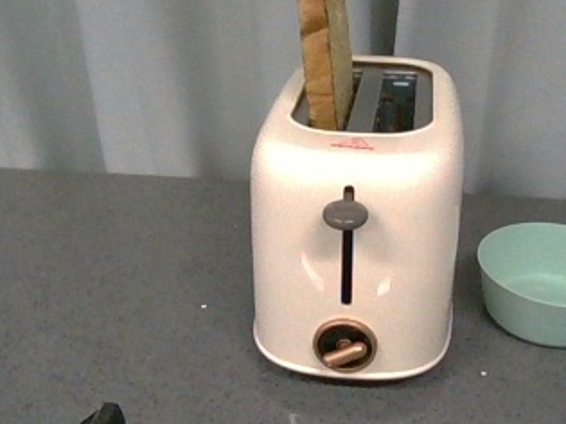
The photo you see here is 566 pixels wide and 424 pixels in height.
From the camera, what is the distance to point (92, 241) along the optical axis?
66.3 cm

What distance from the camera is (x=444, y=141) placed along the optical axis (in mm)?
412

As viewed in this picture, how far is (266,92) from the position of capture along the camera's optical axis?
0.713 metres

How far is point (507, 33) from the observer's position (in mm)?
656

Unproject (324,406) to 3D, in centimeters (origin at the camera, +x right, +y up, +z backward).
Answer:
(2.6, -12.5, -45.1)

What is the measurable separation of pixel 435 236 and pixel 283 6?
33.6 cm

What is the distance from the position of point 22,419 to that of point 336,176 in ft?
0.821

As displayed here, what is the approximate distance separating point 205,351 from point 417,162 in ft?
0.697

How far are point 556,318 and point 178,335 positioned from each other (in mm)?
270

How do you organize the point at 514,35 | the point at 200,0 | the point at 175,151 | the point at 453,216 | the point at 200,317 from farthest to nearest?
the point at 175,151 → the point at 200,0 → the point at 514,35 → the point at 200,317 → the point at 453,216

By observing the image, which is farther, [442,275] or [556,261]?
[556,261]

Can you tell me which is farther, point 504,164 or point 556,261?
point 504,164

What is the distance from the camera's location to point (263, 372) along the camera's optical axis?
1.590 ft

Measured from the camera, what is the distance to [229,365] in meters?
0.492

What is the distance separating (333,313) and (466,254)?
0.246m

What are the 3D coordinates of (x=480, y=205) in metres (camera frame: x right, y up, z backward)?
(0.202, 0.007, -0.723)

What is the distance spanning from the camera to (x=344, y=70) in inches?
18.97

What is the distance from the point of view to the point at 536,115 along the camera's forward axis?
68.9cm

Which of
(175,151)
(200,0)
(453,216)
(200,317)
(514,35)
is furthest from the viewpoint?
(175,151)

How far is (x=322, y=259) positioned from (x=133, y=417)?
0.521 feet

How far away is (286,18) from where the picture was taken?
0.669 meters

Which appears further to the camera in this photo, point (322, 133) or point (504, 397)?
point (504, 397)

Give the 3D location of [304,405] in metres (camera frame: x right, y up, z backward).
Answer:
(0.014, -0.124, -0.453)
